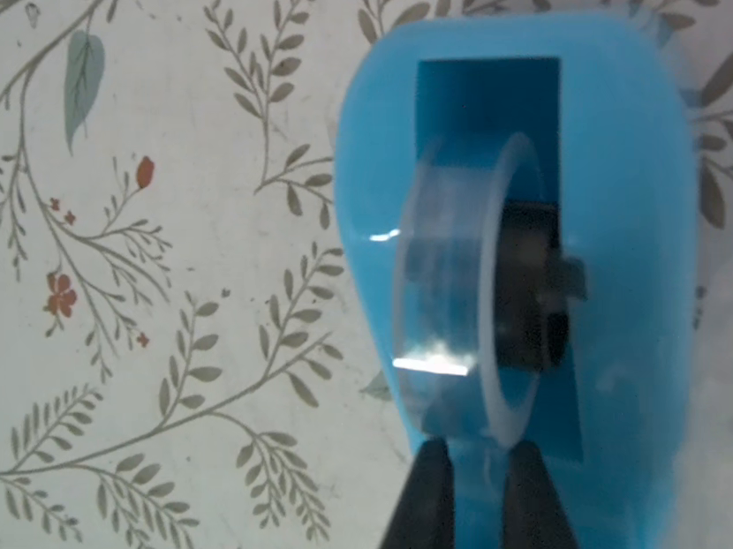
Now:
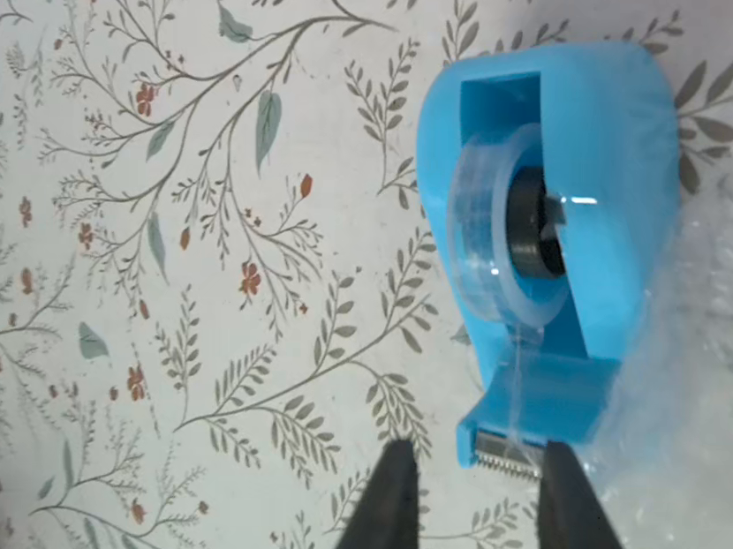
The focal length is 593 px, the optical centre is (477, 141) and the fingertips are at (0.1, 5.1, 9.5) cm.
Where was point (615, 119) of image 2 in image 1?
[662, 137]
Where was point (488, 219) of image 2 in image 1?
[469, 288]
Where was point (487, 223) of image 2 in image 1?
[466, 294]
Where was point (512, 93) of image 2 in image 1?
[487, 77]
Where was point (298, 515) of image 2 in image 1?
out of view
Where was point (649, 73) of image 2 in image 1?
[671, 58]
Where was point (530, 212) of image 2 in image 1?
[535, 280]
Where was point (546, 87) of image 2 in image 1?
[567, 85]
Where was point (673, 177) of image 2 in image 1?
[695, 205]
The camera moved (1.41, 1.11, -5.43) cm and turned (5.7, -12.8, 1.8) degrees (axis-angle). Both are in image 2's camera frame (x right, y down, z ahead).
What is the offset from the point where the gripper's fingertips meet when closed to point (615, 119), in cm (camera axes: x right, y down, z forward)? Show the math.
Match in image 1: (662, 137)
Lens distortion: small
With the camera's turn undone = (662, 137) rotated by (-5.7, 12.8, -1.8) degrees = (823, 190)
Parallax in x = 823 − 615 = 208 px
Pixels from centre = 823 − 477 = 346 px
Depth = (focal length × move right − pixels from centre × move ahead) / parallax = (593 × 1.41 − 346 × (-5.43)) / 208 = (836.13 − (-1878.78)) / 208 = 2714.91 / 208 = 13.1 cm
Right of the camera = (x − centre x) × depth / focal length = (615 − 477) × 13.1 / 593 = 3.0 cm
Down from the camera = (y − centre y) × depth / focal length = (119 − 141) × 13.1 / 593 = -0.5 cm
From the fingertips = (right, down, depth) − fingertips = (3.0, -0.5, 13.1) − (0.1, 5.1, 9.5) = (2.9, -5.6, 3.6) cm
If I closed now, would that point be between the fingertips? no
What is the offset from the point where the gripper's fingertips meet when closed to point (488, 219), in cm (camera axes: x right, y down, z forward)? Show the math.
Match in image 1: (469, 288)
Lens distortion: small
With the camera's turn undone = (469, 288) rotated by (-5.7, 12.8, -1.8) degrees = (611, 355)
Parallax in y = 355 − 219 = 136 px
Pixels from centre = 355 − 141 = 214 px
Depth = (focal length × move down − pixels from centre × move ahead) / parallax = (593 × 1.11 − 214 × (-5.43)) / 136 = (658.23 − (-1162.02)) / 136 = 1820.25 / 136 = 13.4 cm
Right of the camera ≈ 0.3 cm
Down from the camera ≈ 1.6 cm
From the fingertips = (right, down, depth) − fingertips = (0.3, 1.6, 13.4) − (0.1, 5.1, 9.5) = (0.2, -3.5, 3.9) cm
If I closed now, would that point be between the fingertips? no
